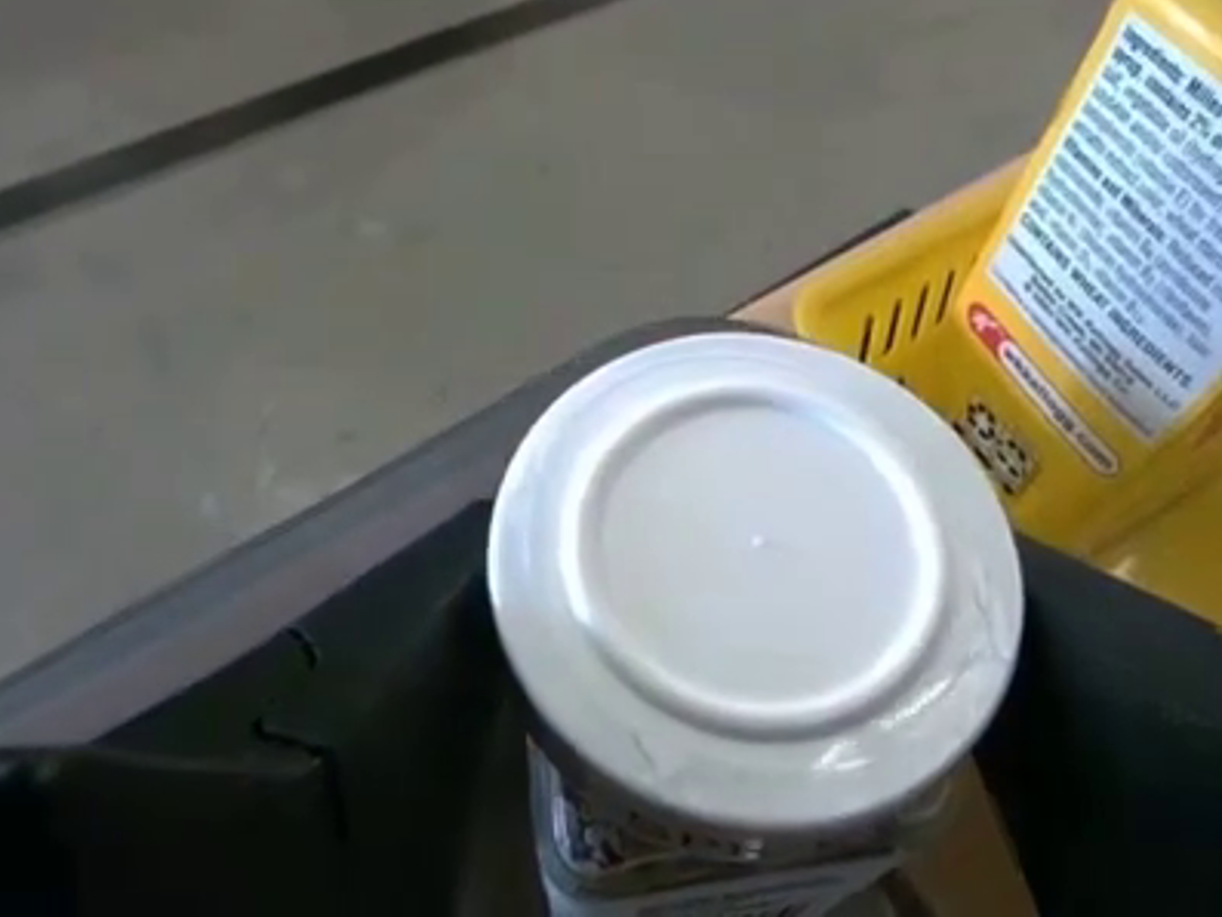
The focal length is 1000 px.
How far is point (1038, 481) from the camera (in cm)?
16.7
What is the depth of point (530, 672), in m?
0.08
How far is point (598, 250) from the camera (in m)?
1.37
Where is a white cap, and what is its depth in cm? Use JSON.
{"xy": [758, 573], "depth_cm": 8.1}
